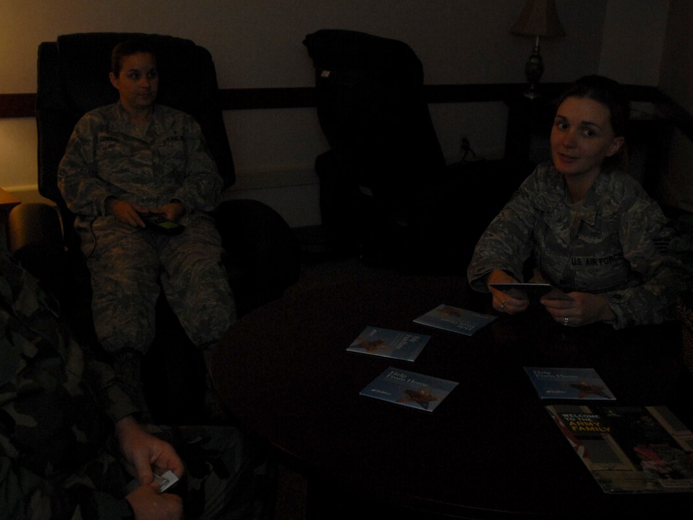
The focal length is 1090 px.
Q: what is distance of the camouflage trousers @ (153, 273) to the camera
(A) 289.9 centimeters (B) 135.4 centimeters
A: (A) 289.9 centimeters
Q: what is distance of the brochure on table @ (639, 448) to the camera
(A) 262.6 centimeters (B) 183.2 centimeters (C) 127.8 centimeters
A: (B) 183.2 centimeters
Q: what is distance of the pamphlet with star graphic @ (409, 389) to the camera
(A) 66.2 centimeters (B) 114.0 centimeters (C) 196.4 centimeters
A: (C) 196.4 centimeters
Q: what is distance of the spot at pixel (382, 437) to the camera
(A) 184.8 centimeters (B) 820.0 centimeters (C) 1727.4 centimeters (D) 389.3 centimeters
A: (A) 184.8 centimeters
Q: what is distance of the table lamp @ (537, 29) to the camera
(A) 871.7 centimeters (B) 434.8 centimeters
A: (B) 434.8 centimeters
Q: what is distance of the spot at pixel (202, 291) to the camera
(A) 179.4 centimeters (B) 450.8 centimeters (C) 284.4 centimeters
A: (C) 284.4 centimeters
